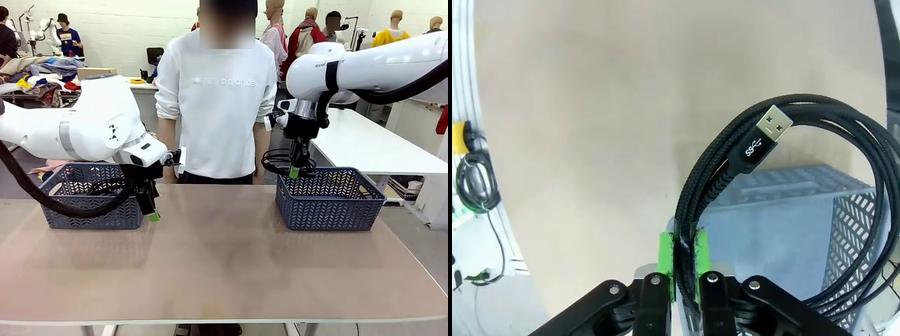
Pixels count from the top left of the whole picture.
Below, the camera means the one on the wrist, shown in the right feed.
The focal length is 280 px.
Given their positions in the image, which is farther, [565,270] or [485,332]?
[485,332]

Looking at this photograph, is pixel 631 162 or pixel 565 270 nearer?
pixel 631 162

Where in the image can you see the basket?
(780, 204)

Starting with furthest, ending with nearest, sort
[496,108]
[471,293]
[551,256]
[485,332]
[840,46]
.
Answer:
[485,332]
[471,293]
[551,256]
[496,108]
[840,46]

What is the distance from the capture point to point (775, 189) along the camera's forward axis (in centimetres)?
25.2

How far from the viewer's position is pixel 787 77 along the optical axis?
0.996 ft

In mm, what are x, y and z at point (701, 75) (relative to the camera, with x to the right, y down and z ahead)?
(30, -109, 314)

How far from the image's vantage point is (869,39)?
27.4 centimetres

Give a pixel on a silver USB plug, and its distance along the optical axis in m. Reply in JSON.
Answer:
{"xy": [773, 124], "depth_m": 0.110}

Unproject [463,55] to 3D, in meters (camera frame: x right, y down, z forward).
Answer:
(-0.497, -0.264, 0.465)

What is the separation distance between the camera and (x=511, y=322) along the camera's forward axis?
5.271ft

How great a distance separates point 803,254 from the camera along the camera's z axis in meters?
0.36

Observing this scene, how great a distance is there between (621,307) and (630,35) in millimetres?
306

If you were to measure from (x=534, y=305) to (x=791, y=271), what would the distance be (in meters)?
1.77

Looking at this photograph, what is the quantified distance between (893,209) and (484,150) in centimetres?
68.8

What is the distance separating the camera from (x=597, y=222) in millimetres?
379

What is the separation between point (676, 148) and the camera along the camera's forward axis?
341 mm

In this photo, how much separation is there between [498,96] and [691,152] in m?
0.30

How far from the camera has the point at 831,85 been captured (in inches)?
11.76
